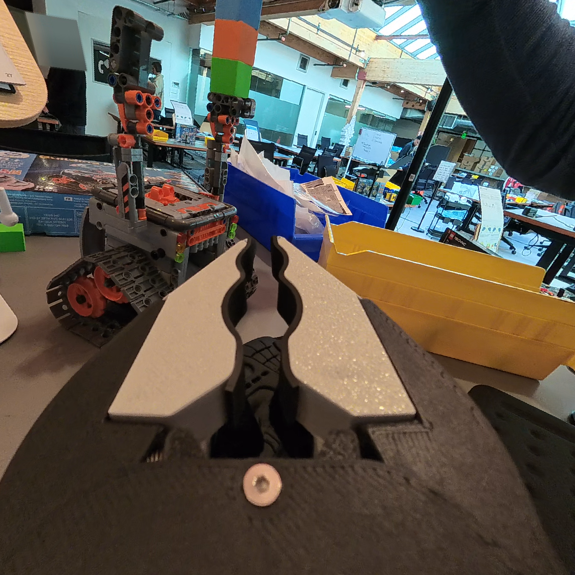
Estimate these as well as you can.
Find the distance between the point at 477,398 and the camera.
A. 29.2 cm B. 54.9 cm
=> A. 29.2 cm
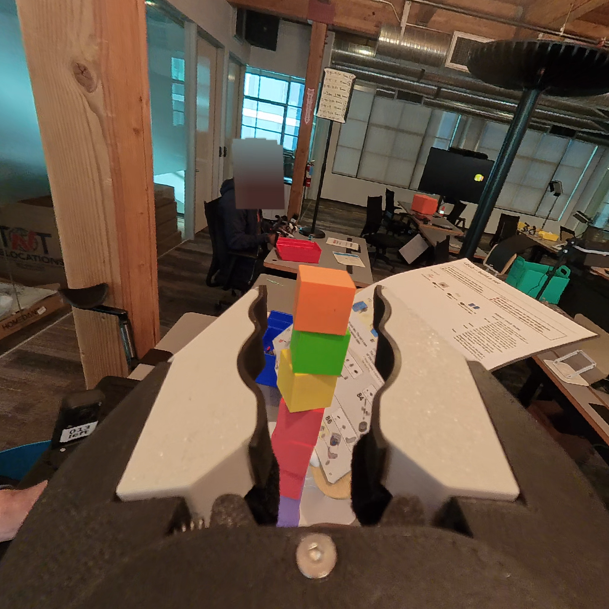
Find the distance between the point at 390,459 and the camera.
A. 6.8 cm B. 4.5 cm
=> A. 6.8 cm
